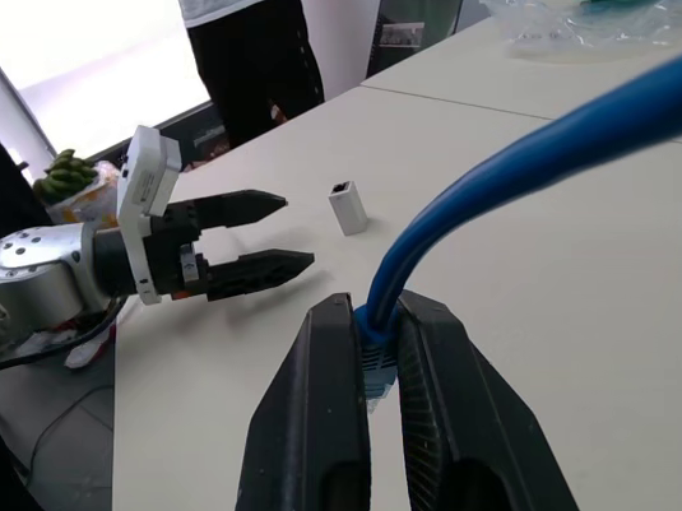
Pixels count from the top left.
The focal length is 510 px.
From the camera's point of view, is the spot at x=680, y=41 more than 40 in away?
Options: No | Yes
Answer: No
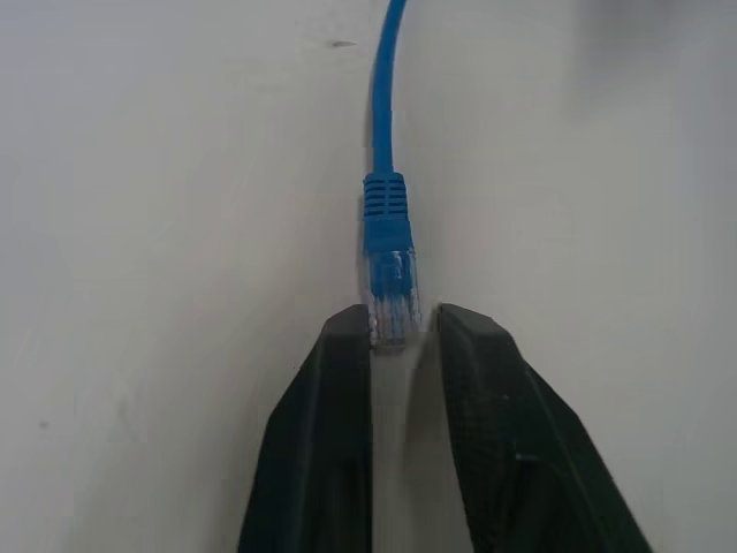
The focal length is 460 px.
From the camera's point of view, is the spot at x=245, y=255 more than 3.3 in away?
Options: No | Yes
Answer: Yes
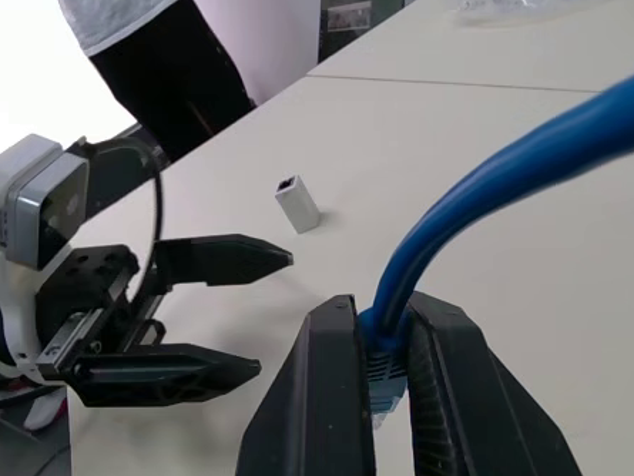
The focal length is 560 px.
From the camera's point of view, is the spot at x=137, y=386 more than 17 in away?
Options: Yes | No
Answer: No
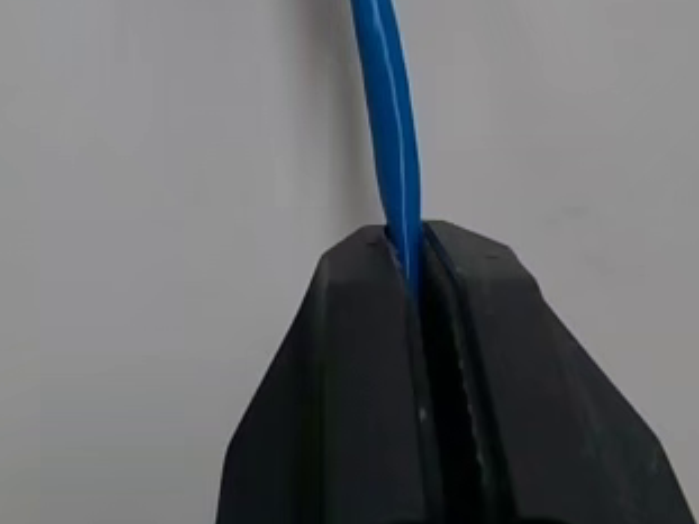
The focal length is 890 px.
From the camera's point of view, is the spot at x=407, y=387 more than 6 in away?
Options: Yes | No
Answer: No
